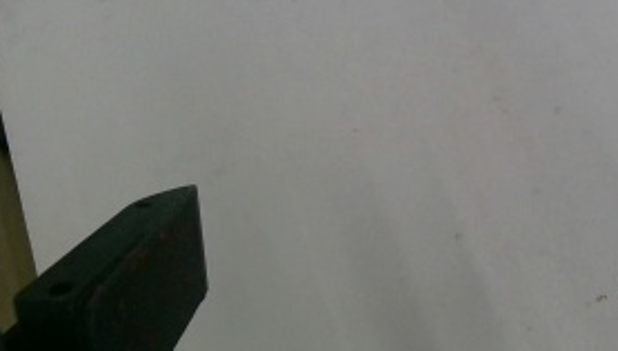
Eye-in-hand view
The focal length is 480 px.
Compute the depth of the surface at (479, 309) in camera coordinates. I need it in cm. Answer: 17.4
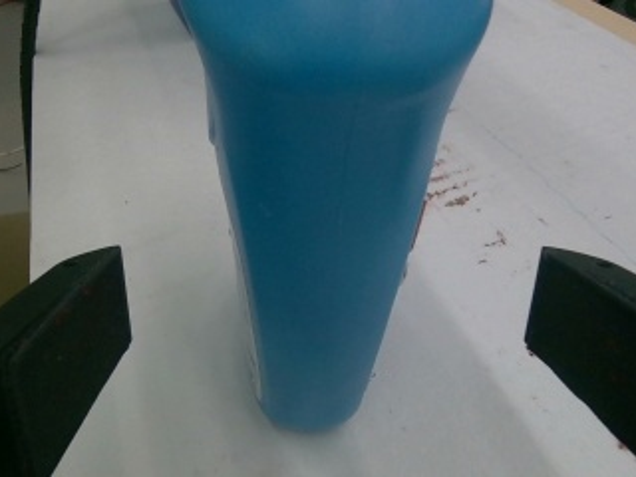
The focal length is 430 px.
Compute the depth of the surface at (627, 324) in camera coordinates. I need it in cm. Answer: 7.5
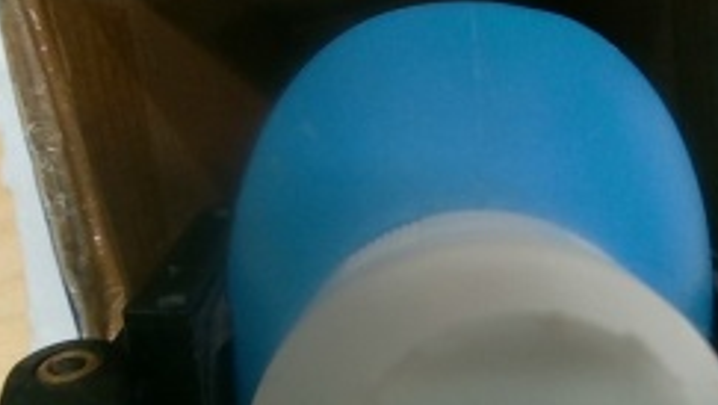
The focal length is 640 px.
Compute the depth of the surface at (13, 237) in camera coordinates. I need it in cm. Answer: 29.5
